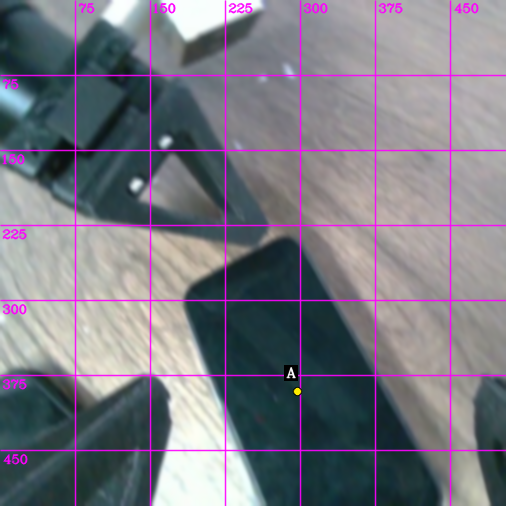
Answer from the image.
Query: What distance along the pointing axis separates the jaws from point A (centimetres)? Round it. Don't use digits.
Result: eight centimetres
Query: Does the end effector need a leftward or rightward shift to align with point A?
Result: left
